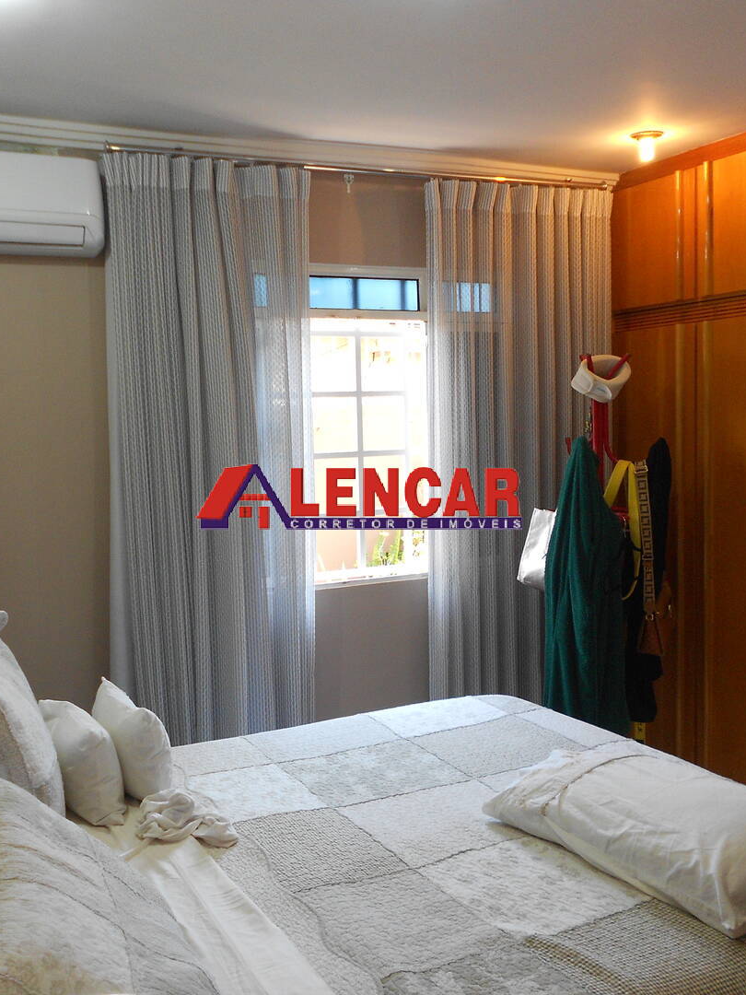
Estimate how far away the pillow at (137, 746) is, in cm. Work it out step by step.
Opposite edges: (105, 679), (155, 793)
Actual span ≈ 32.6 cm
Span in pixels = √((155 - 105)² + (793 - 679)²) = 124 px
Focal length ≈ 1000 px
Distance from the camera = focal length · actual span / span in pixels = 1000 · 32.6 / 124 = 262.9 cm
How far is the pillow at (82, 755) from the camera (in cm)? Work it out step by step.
Opposite edges: (70, 702), (104, 826)
Actual span ≈ 31.8 cm
Span in pixels = √((104 - 70)² + (826 - 702)²) = 129 px
Distance from the camera = focal length · actual span / span in pixels = 1000 · 31.8 / 129 = 246.5 cm
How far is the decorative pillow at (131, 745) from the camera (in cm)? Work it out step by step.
Opposite edges: (105, 679), (155, 794)
Actual span ≈ 32.7 cm
Span in pixels = √((155 - 105)² + (794 - 679)²) = 125 px
Distance from the camera = focal length · actual span / span in pixels = 1000 · 32.7 / 125 = 261.6 cm
